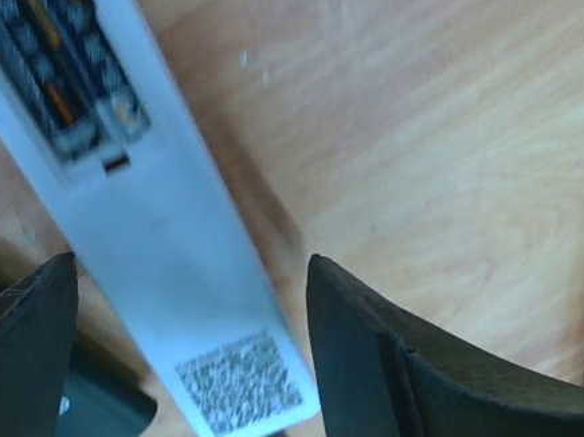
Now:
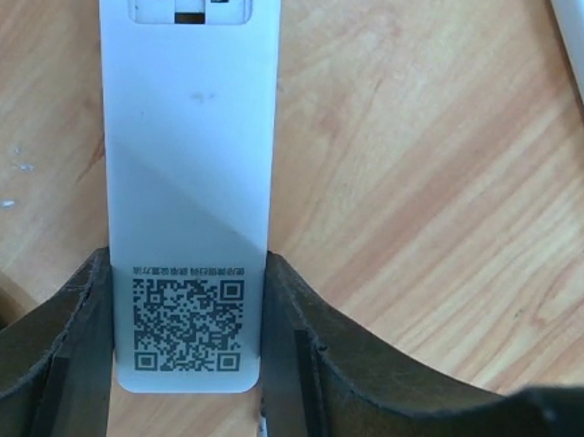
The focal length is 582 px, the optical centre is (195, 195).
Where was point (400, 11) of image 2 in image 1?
[498, 265]
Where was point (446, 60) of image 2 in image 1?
[513, 305]
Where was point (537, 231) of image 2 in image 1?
hidden
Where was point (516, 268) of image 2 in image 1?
out of view
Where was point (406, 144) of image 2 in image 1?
hidden
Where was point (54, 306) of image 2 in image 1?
on the gripper
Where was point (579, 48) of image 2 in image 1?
out of view
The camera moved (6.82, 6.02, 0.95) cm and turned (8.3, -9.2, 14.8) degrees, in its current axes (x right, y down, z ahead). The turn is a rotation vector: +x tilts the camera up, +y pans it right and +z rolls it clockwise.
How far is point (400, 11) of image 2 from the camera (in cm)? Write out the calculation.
Same point in image 1: (498, 265)
Lens distortion: small
With the camera's turn undone = (498, 265) rotated by (-8.3, 9.2, -14.8) degrees = (657, 260)
Shift in x = 657 − 400 = 257 px
Pixels from centre = 657 − 195 = 462 px
Depth = (focal length × move right − pixels from centre × move ahead) / shift = (582 × 6.82 − 462 × 0.95) / 257 = (3969.24 − 438.9) / 257 = 3530.34 / 257 = 13.7 cm
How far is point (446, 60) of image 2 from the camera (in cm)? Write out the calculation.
Same point in image 1: (513, 305)
Lens distortion: small
With the camera's turn undone = (513, 305) rotated by (-8.3, 9.2, -14.8) degrees = (692, 300)
Shift in x = 692 − 446 = 246 px
Pixels from centre = 692 − 195 = 497 px
Depth = (focal length × move right − pixels from centre × move ahead) / shift = (582 × 6.82 − 497 × 0.95) / 246 = (3969.24 − 472.15) / 246 = 3497.09 / 246 = 14.2 cm
